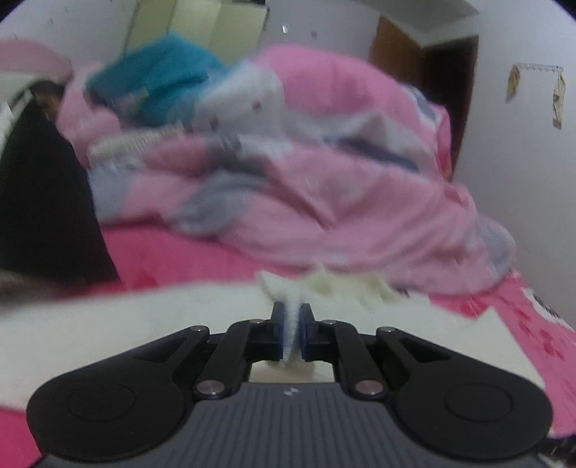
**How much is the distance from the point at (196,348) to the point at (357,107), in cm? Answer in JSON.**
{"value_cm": 59.1}

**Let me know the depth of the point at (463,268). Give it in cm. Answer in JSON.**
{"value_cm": 48.2}

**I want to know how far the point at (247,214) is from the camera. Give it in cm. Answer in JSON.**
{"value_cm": 45.0}

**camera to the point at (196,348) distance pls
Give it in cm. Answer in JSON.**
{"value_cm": 8.1}

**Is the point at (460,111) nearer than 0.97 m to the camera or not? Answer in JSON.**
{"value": false}

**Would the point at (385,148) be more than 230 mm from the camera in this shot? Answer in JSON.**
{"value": true}

